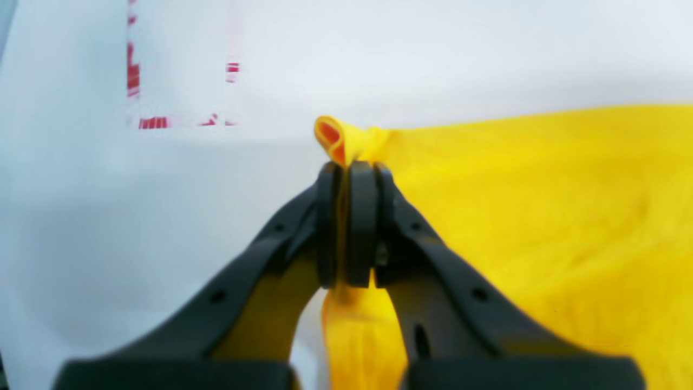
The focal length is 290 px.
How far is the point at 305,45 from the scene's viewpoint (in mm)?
215

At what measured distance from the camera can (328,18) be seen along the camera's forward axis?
0.705 ft

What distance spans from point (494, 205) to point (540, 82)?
0.303 ft

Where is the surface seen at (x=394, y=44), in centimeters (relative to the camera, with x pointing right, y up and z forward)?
(3.0, 10.8, 20.7)

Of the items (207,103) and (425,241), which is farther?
(207,103)

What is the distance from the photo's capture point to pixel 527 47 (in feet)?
0.637

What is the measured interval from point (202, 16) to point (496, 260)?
274 mm

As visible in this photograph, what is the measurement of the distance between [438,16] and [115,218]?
0.917ft

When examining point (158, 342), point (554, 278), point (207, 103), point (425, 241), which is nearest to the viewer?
point (158, 342)

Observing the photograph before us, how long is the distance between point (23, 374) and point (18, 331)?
33 millimetres

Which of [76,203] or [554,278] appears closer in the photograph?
[554,278]

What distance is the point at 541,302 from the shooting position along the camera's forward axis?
160 millimetres

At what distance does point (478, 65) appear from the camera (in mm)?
198

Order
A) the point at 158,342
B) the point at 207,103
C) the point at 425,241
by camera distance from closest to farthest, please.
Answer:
the point at 158,342 < the point at 425,241 < the point at 207,103

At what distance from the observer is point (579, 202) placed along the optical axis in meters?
0.165

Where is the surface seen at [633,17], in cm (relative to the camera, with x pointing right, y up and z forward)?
(18.2, 11.7, 18.5)

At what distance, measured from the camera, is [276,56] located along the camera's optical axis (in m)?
0.217

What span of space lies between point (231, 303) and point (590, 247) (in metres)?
0.187

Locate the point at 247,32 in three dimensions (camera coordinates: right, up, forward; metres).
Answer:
(-0.080, 0.126, 0.222)

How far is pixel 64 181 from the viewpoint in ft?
0.757

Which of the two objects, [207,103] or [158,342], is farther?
[207,103]

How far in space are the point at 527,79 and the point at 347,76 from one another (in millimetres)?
120

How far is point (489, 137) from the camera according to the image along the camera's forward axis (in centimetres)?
17.4
